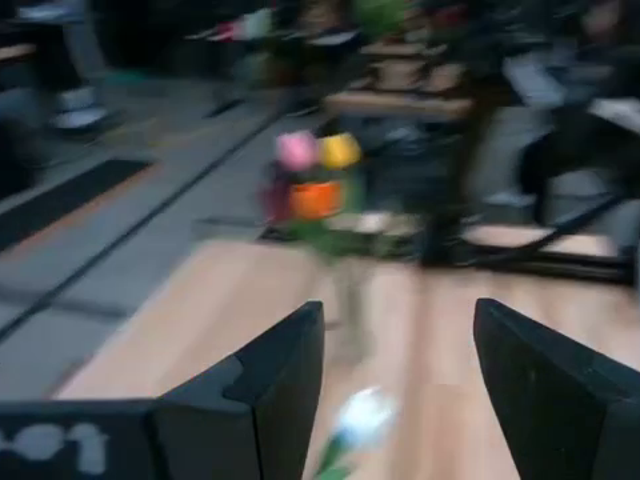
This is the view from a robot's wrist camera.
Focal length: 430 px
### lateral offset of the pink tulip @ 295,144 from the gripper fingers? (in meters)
0.092 meters left.

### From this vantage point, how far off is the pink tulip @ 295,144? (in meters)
0.504 meters.

